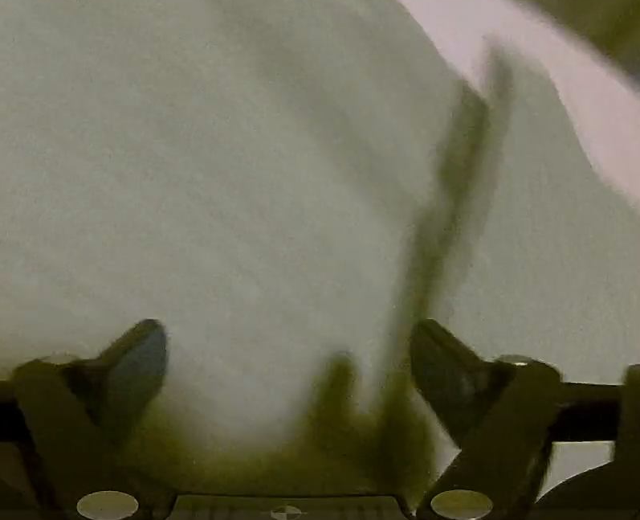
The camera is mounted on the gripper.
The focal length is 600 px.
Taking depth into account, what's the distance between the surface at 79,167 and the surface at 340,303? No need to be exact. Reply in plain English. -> Measured in 3D, the distance from the surface at 79,167 to the surface at 340,303 is 4 inches.
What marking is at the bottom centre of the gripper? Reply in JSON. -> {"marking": "circle divided into light and dark quarters"}
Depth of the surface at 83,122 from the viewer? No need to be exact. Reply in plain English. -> From where the picture was taken, the surface at 83,122 is about 7 inches away.
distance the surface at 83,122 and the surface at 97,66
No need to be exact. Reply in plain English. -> Between the surface at 83,122 and the surface at 97,66, the distance is 1 inch.
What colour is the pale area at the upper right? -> The pale area at the upper right is light pink.
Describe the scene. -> A dark two-fingered gripper is open at the bottom of the view, over a plain greyish surface. Shadows fall across the surface, and a pale pink area is visible at the upper right.
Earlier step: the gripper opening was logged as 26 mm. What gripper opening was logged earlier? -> The gripper opening was logged as 26 mm.
